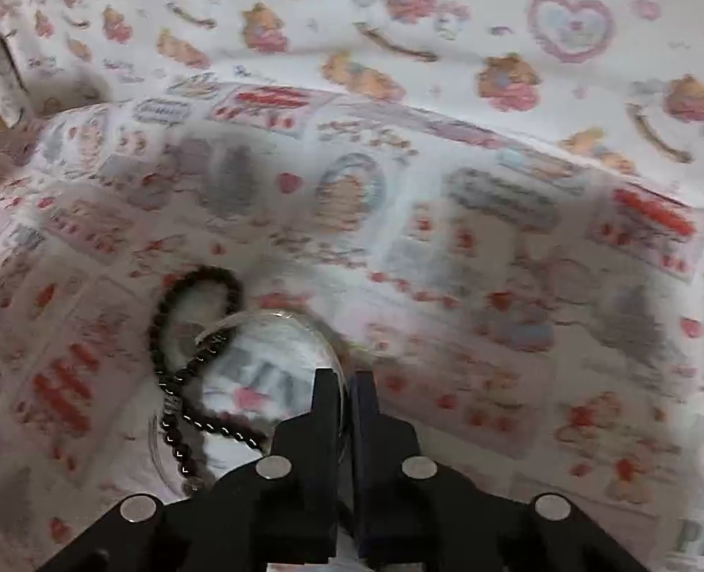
Okay, the spot at (250, 165) versus the spot at (108, 79): which one's closer to the camera? -> the spot at (250, 165)
closer to camera: the spot at (44, 353) or the spot at (465, 506)? -> the spot at (465, 506)
Compute the norm of the vector from the spot at (144, 1) to the spot at (44, 353). -> 8.7 inches
